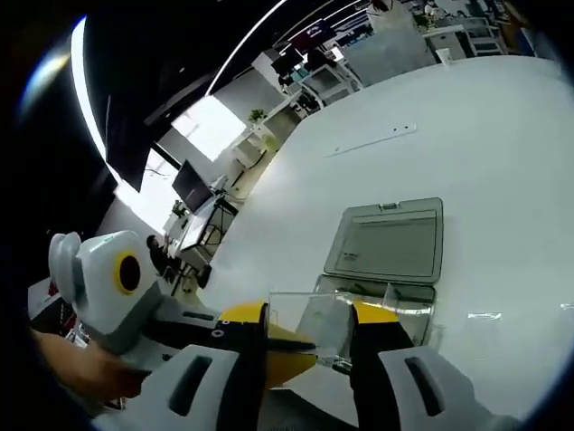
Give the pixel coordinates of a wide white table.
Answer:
(485, 136)

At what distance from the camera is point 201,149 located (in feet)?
14.05

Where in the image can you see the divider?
[315,324]

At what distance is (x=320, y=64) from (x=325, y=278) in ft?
6.98

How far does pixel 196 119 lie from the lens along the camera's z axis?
4155 mm

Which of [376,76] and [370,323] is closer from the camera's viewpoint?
[370,323]

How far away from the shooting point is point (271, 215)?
60.1 cm

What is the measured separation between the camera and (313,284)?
318 mm

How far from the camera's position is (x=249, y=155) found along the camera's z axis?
15.107 feet

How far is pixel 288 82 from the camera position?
343.7cm

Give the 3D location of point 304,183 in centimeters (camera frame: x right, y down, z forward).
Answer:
(5.2, -9.8, 57.3)

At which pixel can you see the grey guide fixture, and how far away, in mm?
[395,236], 235 mm

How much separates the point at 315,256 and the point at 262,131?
3.85 metres

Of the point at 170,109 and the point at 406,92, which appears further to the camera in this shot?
the point at 170,109

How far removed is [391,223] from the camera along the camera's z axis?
9.89 inches

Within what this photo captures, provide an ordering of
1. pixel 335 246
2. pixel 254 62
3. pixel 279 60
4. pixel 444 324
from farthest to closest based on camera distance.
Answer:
pixel 254 62
pixel 279 60
pixel 335 246
pixel 444 324

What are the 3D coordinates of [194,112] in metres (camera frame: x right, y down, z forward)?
(-2.496, -2.712, 4.109)

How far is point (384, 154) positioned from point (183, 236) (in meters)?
2.33

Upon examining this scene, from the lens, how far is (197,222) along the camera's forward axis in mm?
938

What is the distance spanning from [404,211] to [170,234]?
2.76 metres
